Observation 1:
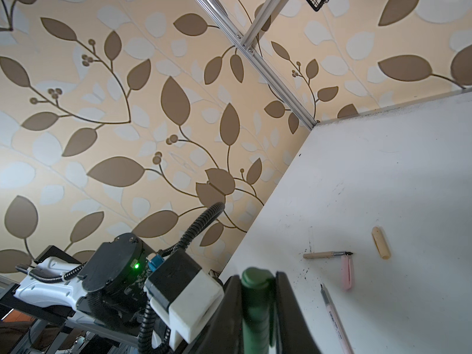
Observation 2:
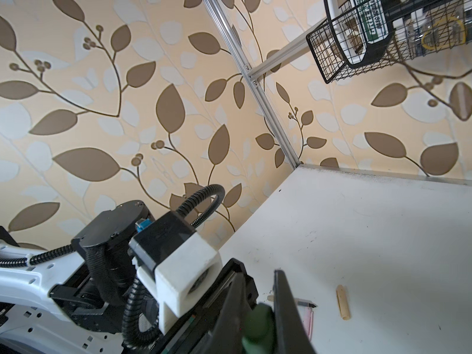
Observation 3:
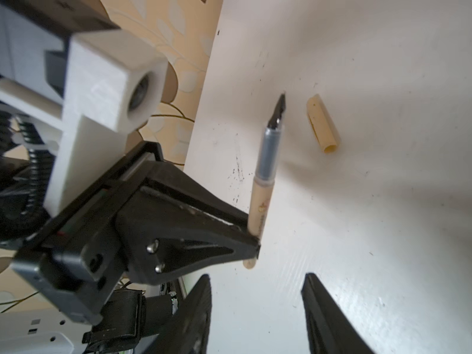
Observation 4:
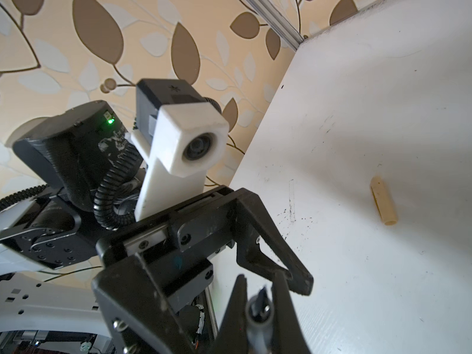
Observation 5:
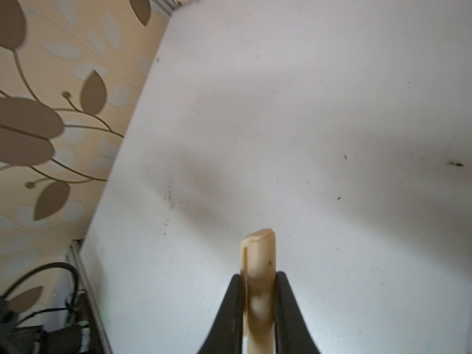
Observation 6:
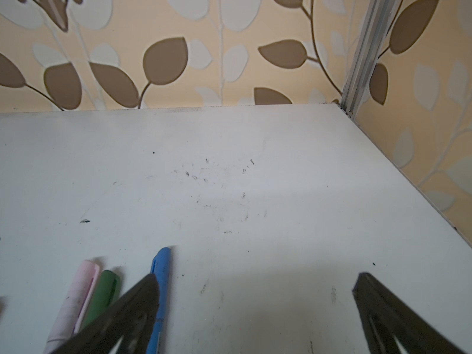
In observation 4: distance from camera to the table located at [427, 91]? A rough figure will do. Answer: 0.22 m
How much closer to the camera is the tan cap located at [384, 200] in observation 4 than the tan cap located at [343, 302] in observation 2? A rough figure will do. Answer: 0.15 m
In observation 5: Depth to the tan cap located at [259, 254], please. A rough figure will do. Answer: 0.08 m
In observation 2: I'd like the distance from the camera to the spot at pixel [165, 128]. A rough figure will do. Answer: 0.72 m
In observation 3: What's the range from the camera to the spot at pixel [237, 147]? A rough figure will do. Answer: 0.33 m
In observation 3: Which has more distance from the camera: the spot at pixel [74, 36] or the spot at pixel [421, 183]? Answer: the spot at pixel [421, 183]
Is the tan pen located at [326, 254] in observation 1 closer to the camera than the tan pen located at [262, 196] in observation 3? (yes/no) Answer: no
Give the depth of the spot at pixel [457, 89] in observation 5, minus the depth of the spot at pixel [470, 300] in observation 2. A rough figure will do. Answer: -0.12 m
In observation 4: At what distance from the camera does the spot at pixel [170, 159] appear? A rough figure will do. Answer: 0.11 m
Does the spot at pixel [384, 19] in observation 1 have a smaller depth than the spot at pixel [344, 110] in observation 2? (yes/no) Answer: yes
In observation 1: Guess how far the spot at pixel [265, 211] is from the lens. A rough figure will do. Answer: 0.74 m
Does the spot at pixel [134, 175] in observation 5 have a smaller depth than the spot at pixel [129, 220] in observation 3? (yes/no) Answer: no
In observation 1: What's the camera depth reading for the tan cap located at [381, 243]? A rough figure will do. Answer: 0.33 m
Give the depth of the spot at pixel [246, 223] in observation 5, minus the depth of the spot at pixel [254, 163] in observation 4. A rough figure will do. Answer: -0.31 m
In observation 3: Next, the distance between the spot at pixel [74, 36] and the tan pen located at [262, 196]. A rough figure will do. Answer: 0.09 m
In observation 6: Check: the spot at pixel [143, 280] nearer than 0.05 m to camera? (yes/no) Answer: no
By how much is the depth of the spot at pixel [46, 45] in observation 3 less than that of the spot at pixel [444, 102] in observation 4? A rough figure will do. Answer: 0.13 m
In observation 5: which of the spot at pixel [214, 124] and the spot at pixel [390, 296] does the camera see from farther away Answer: the spot at pixel [214, 124]
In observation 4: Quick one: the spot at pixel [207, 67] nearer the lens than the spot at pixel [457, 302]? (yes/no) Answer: no
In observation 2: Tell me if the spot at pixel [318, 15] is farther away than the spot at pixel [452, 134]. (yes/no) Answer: yes
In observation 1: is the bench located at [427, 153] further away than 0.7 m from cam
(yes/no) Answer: no
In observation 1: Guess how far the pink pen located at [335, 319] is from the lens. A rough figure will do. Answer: 0.33 m
